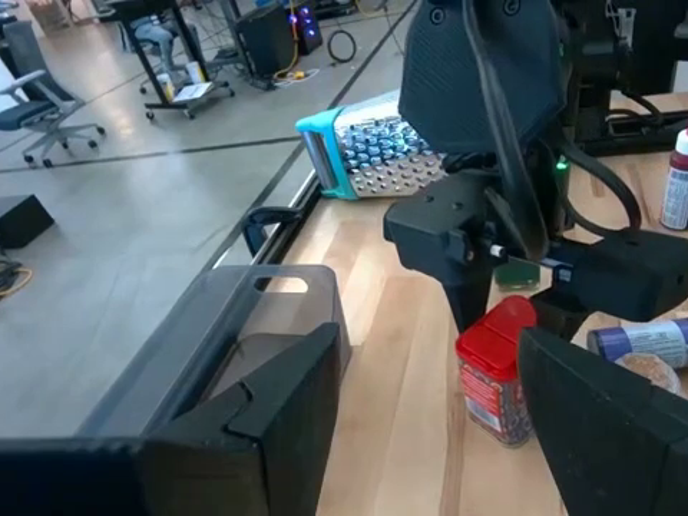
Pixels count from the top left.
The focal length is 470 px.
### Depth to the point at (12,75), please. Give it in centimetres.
418 centimetres

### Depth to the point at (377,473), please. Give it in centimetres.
33 centimetres

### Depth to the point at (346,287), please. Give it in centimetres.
50 centimetres

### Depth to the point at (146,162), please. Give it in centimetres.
343 centimetres

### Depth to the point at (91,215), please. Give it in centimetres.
295 centimetres

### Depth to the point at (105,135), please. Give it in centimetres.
415 centimetres

